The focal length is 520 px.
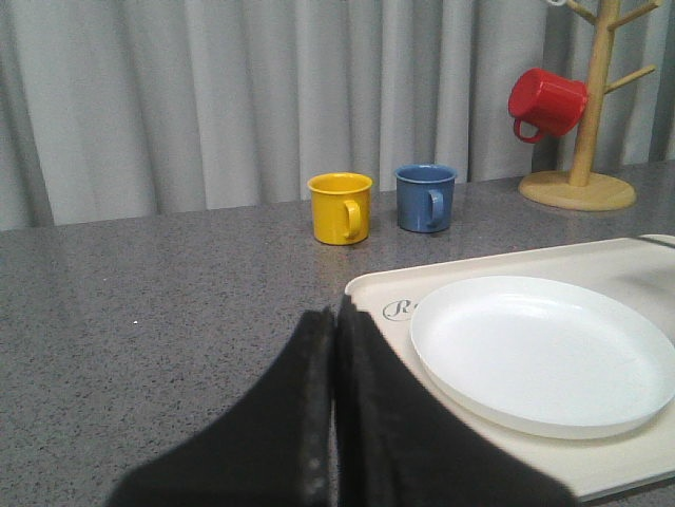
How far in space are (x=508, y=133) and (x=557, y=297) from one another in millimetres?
427

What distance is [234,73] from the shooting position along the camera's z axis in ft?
2.26

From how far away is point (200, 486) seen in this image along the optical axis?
55 mm

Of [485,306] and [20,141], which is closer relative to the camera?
[485,306]

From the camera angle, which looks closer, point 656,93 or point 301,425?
point 301,425

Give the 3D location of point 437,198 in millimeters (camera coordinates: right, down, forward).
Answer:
(117, -38, 612)

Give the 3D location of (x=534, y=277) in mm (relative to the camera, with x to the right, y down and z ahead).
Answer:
(197, 47, 522)

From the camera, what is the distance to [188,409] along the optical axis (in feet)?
1.19

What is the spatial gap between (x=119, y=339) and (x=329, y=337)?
392mm

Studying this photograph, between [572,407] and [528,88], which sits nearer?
[572,407]

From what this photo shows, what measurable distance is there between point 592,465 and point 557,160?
25.45 inches

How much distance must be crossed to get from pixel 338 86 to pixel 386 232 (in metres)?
0.23

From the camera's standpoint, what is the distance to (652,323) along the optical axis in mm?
398

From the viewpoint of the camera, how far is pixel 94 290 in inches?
20.83

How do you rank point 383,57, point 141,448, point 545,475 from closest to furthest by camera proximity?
point 545,475 < point 141,448 < point 383,57

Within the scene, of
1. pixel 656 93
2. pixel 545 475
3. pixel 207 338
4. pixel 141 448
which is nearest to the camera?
pixel 545 475

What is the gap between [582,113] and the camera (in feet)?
2.22

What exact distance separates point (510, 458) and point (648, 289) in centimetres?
50.8

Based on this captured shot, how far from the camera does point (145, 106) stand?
69.1 cm

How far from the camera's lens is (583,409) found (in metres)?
0.34

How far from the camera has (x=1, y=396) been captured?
1.248 feet

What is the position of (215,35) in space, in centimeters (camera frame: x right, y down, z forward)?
(-15.7, -24.8, 66.5)

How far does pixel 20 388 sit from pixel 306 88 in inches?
19.49
